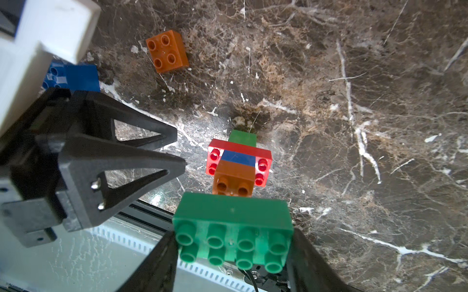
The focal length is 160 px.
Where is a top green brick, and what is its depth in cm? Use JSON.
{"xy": [238, 229], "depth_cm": 8.6}
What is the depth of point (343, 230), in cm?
25.0
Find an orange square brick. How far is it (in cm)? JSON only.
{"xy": [164, 45], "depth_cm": 16.4}
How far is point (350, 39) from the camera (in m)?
0.161
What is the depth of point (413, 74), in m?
0.165
